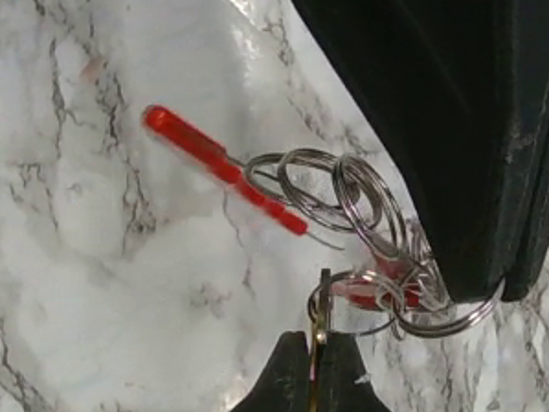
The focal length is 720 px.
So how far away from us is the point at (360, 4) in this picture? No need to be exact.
0.14 m

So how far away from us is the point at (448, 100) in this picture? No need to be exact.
0.13 m

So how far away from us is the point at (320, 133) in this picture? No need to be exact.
0.32 m

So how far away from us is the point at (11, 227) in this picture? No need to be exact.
0.30 m

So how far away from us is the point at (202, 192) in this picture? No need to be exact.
0.31 m

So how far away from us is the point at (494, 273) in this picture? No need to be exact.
0.13 m

